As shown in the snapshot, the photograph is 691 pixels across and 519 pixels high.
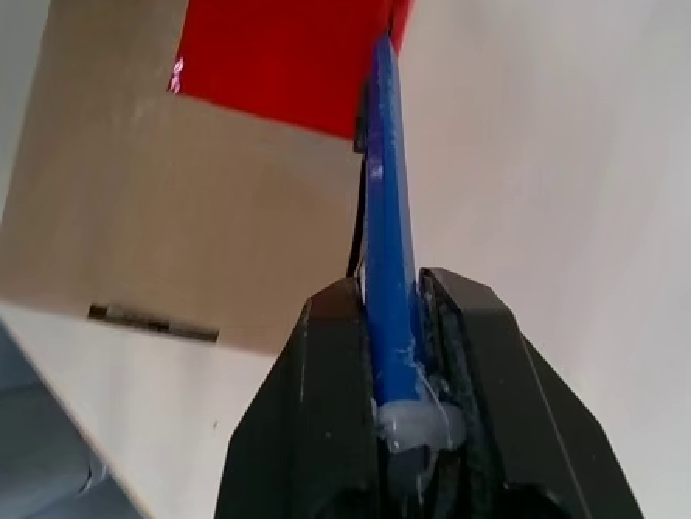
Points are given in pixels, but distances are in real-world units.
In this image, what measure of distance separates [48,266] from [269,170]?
56 mm

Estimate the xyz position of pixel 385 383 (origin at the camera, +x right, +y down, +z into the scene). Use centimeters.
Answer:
(0.5, 1.4, 7.1)

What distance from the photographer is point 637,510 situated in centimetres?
5.9

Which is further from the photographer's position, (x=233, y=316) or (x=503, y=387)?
(x=233, y=316)

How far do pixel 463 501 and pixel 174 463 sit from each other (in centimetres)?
17.3

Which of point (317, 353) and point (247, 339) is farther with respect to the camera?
point (247, 339)

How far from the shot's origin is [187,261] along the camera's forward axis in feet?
0.47

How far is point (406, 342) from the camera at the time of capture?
75 millimetres

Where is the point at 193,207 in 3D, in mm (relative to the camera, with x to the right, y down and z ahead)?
(-35, -12, 144)

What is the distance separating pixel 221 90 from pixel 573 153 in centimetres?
12.0

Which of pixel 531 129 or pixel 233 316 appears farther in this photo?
pixel 531 129

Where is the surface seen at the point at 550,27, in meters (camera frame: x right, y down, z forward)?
(0.069, -0.078, 0.202)

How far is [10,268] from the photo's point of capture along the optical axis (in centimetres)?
14.5

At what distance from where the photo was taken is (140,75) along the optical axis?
14.3 cm

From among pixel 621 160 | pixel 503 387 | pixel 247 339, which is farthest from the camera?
pixel 621 160

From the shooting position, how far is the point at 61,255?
0.14m

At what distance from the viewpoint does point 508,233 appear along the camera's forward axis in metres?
0.20

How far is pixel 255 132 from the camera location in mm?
142

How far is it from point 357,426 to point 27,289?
4.42 inches

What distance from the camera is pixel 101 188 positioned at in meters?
0.14

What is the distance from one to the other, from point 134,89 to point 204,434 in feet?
0.40

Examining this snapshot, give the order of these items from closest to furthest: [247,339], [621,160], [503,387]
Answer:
[503,387], [247,339], [621,160]

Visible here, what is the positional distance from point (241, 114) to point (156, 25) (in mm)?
29
